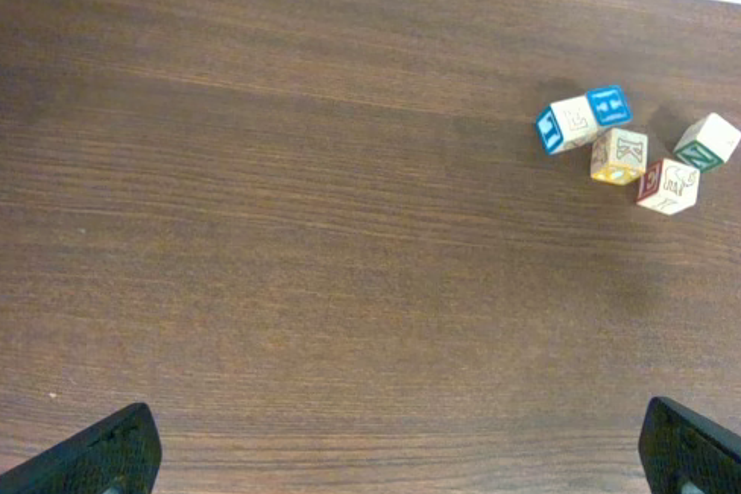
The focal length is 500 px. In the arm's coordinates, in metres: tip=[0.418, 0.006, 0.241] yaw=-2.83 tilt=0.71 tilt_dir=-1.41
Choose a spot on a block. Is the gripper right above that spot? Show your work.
Block: at (670, 178)
Spot straight below the gripper: (356, 390)
Offset right in the image ≈ 0.230 m
Offset up in the image ≈ 0.154 m
Image right, in the arm's axes = (cos(yaw), sin(yaw)) = (cos(-2.83), sin(-2.83)) = (-0.952, -0.307)
Image up, in the arm's axes = (-sin(yaw), cos(yaw)) = (0.307, -0.952)
Move = offset right * image right + offset up * image up = 0.230 * (-0.952, -0.307) + 0.154 * (0.307, -0.952) = (-0.172, -0.217) m
Target = tip + move = (0.418, 0.006) + (-0.172, -0.217) = (0.246, -0.211) m
Distance to move = sqrt((-0.172)^2 + (-0.217)^2) = 0.277 m
Lined up (within 0.02 m)? 0.277 >= 0.02, so no
